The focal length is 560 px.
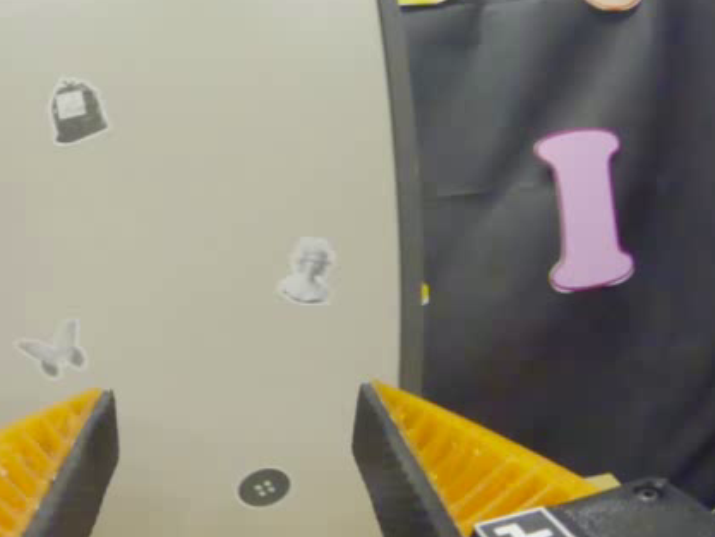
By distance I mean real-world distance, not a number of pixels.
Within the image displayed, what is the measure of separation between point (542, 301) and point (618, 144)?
0.34 m

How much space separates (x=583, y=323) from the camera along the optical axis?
945 millimetres

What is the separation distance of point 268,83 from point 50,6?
0.18m

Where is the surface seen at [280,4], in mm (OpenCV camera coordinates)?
(-51, -228, 373)

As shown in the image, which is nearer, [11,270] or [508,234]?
[11,270]

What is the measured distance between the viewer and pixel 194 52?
1.173 feet

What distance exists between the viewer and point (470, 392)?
97.3cm

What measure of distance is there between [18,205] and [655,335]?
103.3cm

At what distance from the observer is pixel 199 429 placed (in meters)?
0.39

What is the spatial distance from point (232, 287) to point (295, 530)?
249 mm

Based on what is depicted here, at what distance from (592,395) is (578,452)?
136 mm

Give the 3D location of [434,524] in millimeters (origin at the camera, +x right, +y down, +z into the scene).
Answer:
(18, 58, 99)

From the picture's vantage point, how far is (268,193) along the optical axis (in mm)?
385

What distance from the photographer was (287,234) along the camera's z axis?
392mm

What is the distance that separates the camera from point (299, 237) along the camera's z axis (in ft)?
1.29

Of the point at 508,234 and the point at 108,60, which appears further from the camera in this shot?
the point at 508,234

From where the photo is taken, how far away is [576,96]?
91.3 centimetres

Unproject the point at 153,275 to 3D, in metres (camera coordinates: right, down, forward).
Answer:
(-0.142, 0.008, 0.367)

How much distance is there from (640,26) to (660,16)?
61mm

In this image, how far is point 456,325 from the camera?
964 millimetres

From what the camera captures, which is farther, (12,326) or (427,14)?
(427,14)
